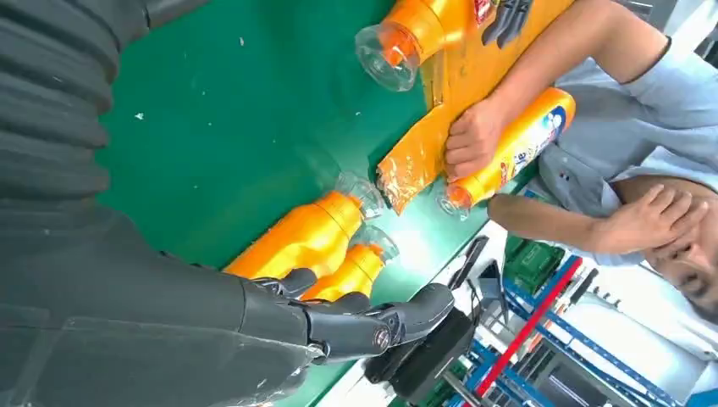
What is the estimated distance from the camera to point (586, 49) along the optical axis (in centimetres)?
54.0

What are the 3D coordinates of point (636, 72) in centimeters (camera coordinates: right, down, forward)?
(41.1, -19.8, 53.8)

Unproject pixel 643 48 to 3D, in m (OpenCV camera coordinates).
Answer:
(0.408, -0.226, 0.520)

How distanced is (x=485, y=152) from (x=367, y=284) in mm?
244

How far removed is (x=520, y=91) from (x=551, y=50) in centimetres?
8.1

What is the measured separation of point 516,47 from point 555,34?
61mm

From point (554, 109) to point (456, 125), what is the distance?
0.213 metres

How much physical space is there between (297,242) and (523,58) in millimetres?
445

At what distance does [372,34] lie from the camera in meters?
0.312

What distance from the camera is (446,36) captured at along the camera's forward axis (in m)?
0.331

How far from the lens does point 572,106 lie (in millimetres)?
619

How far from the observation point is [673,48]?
20.25 inches

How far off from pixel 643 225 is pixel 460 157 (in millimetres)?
315

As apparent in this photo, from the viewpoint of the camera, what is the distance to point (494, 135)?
51.1cm

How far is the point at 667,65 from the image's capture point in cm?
51.9

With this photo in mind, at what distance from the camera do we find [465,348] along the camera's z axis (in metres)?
1.014

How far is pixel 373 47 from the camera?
317mm

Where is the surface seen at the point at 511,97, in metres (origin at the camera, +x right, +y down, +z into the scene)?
(0.220, -0.156, 0.527)
